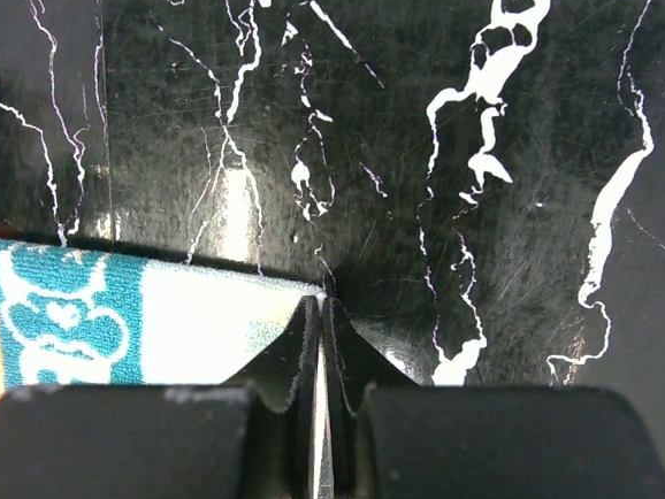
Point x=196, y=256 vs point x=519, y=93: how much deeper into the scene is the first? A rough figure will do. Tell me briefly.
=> Around 3 centimeters, I think.
